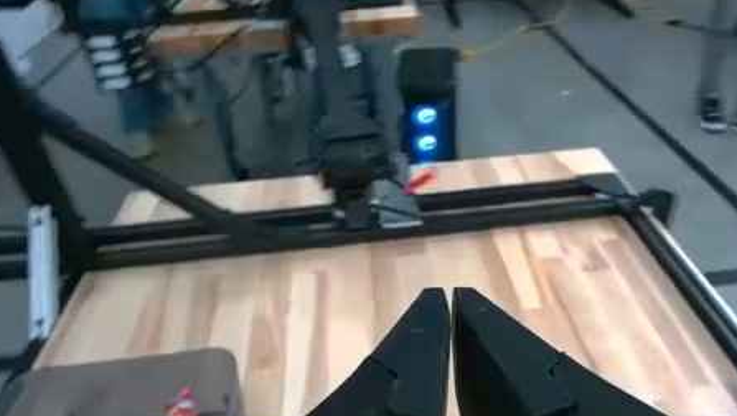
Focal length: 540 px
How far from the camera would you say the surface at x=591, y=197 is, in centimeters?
74cm.
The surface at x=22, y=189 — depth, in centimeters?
65cm.
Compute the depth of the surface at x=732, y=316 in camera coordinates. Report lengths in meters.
0.54m.
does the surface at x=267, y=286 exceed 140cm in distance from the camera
No.
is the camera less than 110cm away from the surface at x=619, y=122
No.
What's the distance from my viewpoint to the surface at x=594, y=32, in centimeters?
392cm.
